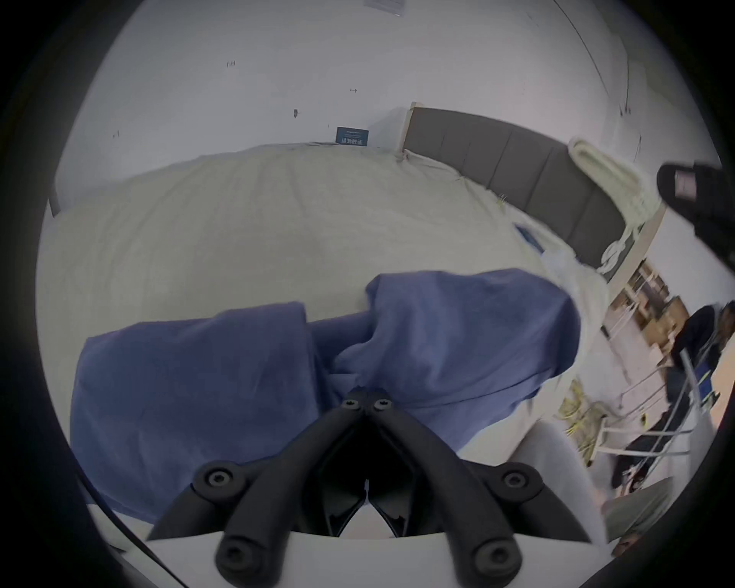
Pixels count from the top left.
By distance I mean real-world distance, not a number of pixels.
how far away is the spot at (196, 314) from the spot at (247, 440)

11.8cm

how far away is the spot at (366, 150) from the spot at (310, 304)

92.1cm

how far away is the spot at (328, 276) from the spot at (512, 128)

75.6cm

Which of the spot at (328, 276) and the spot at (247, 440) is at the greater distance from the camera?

The spot at (328, 276)

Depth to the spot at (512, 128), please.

45.4cm

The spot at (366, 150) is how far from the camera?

83.4cm

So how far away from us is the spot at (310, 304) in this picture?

19.0cm

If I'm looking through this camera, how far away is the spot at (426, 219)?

36.8cm

